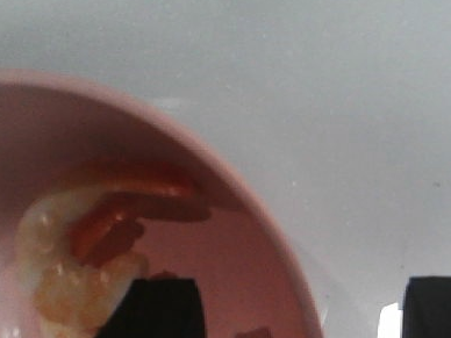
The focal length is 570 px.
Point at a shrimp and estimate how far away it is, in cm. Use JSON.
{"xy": [79, 264], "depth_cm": 15.6}
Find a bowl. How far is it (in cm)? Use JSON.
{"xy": [2, 130], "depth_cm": 13.8}
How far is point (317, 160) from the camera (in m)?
0.174
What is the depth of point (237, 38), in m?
0.173
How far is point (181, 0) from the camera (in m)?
0.174
